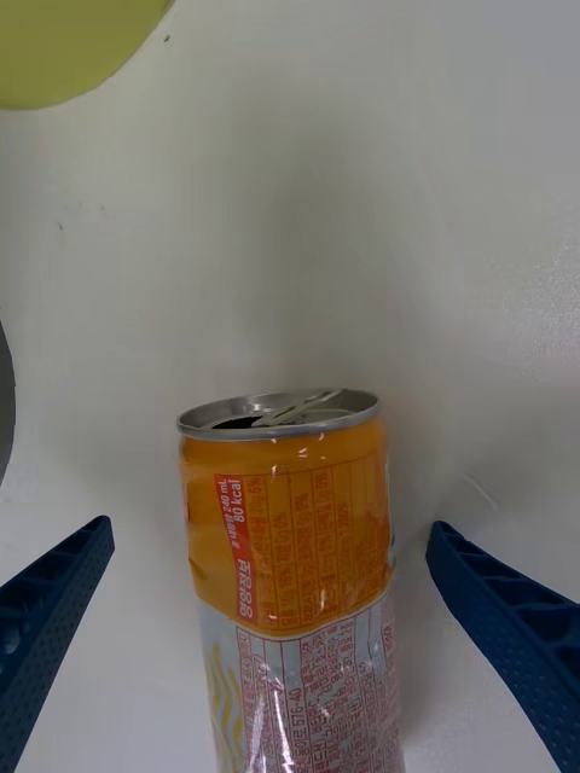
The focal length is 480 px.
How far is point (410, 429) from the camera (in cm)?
13.6
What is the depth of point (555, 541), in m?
0.127
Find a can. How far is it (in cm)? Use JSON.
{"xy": [291, 544], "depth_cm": 9.9}
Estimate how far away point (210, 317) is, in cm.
15.5
